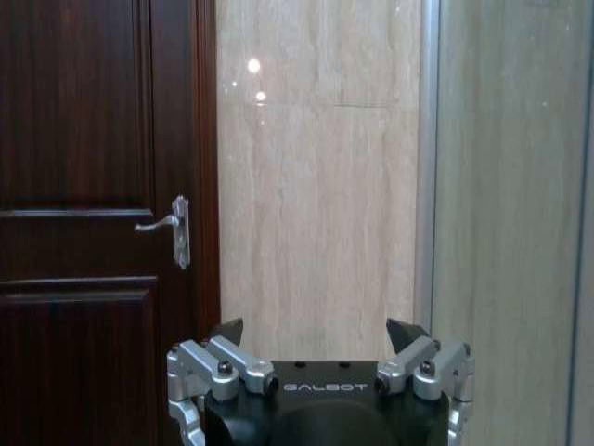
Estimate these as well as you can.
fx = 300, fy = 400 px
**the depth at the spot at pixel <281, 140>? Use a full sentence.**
The spot at pixel <281, 140> lies at roughly 29.5 inches from the camera.

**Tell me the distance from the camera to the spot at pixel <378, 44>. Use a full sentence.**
The camera sees the spot at pixel <378, 44> at a depth of 30.0 inches.

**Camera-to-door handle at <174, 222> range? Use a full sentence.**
From where the picture was taken, the door handle at <174, 222> is about 31.7 inches away.

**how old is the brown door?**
i can't tell its age from the photo.

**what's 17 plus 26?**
it's 43

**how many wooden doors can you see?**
just one

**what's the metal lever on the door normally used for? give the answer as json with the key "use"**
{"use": "opening and closing the door"}

